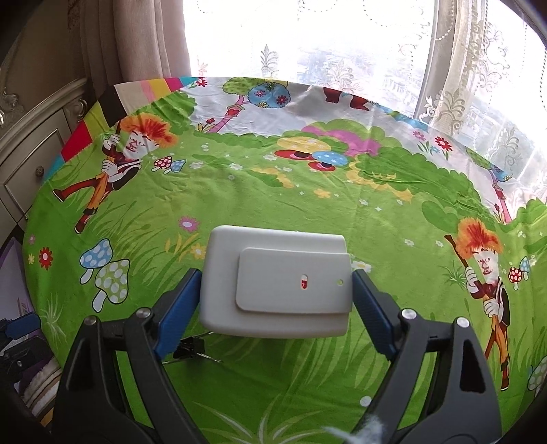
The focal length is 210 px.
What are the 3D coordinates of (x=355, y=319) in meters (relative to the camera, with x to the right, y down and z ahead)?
(0.065, 0.090, 0.150)

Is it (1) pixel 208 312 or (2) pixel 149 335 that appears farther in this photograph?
(1) pixel 208 312

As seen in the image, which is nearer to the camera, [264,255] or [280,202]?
[264,255]

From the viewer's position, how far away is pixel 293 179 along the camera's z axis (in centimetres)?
27.2

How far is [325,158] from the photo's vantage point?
0.313 metres

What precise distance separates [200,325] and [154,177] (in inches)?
8.97

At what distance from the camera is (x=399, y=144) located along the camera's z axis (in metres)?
0.325

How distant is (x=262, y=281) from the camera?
0.101 m

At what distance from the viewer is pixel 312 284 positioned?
0.337 ft

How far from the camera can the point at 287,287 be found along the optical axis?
0.329 feet

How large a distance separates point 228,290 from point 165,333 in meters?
0.041

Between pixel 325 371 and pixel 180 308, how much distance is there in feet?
0.386

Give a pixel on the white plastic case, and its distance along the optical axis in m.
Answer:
[277,283], 0.101 m

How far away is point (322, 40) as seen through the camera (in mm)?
343

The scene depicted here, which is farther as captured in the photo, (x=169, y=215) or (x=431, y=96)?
(x=431, y=96)

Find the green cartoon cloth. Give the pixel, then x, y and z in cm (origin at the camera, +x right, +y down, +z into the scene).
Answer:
(239, 191), at (-4.6, -2.5, 25.3)

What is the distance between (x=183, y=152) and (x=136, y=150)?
0.098 m

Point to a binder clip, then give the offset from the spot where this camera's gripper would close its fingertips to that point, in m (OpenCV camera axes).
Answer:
(188, 348), offset (-0.062, 0.057, -0.017)

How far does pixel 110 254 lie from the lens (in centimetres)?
18.0

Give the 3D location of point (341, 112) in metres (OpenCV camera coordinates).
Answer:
(0.131, -0.201, 0.380)
